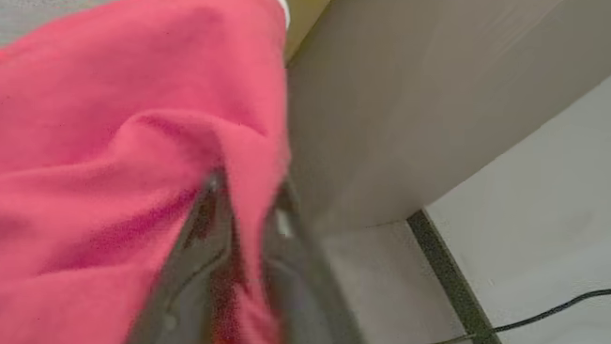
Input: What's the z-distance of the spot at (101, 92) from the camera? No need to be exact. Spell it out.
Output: one hundred ten millimetres
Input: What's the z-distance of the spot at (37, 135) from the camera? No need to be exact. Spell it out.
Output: one hundred seven millimetres
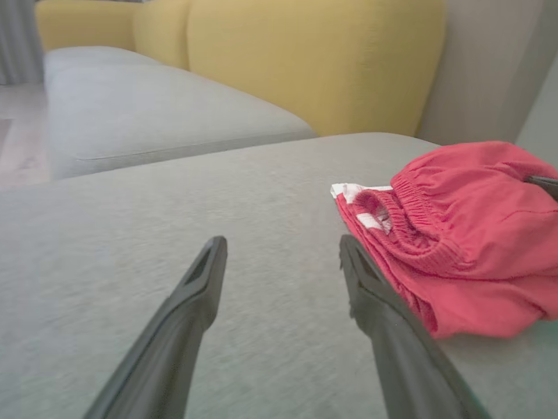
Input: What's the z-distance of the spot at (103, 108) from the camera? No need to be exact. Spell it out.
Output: six hundred fourteen millimetres
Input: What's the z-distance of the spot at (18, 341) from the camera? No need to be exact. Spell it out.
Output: one hundred thirty-seven millimetres
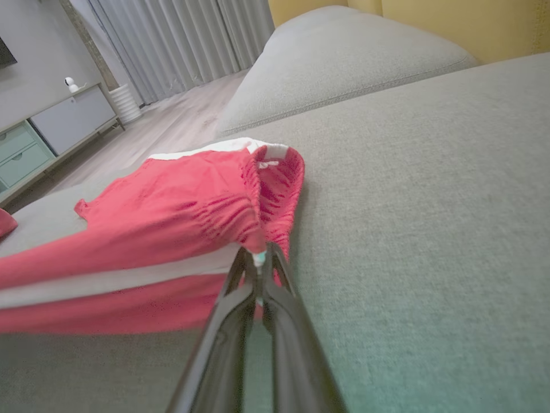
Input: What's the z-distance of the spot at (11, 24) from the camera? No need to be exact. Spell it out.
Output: two thousand two hundred eighty-one millimetres
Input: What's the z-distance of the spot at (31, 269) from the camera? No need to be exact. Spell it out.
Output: one hundred twenty-eight millimetres
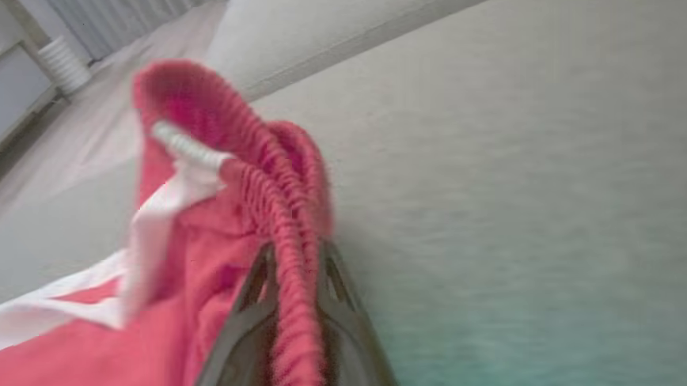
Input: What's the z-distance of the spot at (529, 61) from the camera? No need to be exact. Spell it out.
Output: two hundred sixteen millimetres
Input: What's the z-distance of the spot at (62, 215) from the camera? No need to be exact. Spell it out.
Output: three hundred four millimetres
